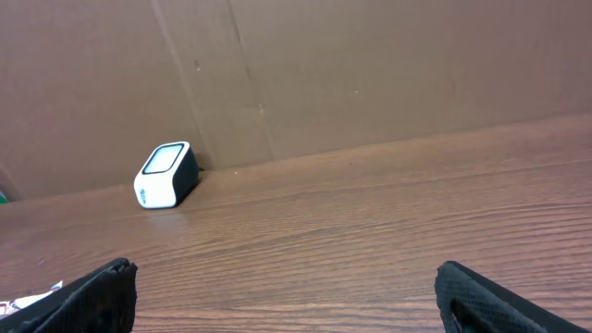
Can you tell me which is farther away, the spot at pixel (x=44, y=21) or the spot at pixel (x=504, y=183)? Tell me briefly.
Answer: I think the spot at pixel (x=44, y=21).
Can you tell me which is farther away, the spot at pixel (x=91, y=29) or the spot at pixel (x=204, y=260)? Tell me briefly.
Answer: I think the spot at pixel (x=91, y=29).
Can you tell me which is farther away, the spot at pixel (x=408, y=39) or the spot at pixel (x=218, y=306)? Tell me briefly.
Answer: I think the spot at pixel (x=408, y=39).
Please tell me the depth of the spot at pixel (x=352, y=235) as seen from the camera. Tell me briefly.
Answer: About 39 cm.
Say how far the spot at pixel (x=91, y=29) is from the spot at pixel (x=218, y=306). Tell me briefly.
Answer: approx 60 cm
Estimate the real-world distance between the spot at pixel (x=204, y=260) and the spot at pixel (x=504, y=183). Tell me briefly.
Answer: I'd say 42 cm.
